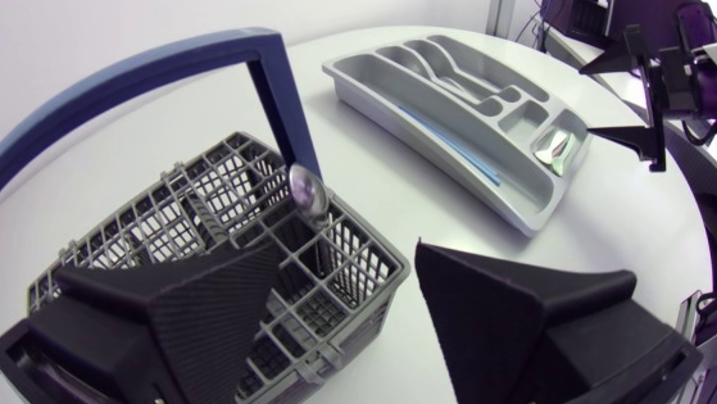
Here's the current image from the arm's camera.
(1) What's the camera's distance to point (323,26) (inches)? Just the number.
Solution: 24.4
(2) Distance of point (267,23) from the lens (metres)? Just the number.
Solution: 0.533
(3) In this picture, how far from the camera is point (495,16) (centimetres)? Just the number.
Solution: 64.9
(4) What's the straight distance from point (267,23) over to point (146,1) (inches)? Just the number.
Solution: 11.0
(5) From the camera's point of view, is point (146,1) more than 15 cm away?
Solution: Yes
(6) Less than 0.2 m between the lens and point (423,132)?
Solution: No
